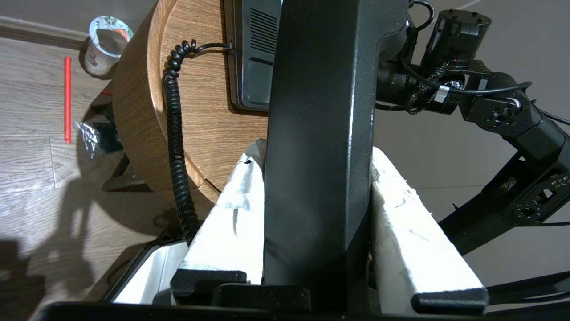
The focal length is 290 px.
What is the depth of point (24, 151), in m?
0.675
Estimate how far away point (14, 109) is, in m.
0.674
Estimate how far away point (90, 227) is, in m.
0.747
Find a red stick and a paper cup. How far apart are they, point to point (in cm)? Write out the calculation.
Red stick: at (68, 58), depth: about 76.0 cm
Paper cup: at (109, 31), depth: about 67.1 cm
Offset in the image plane: about 16.9 cm
Depth offset = 76.0 - 67.1 = 8.9 cm
Straight-line distance = sqrt(offset in the image plane^2 + depth offset^2) = sqrt(16.9^2 + 8.9^2) = 19.1 cm
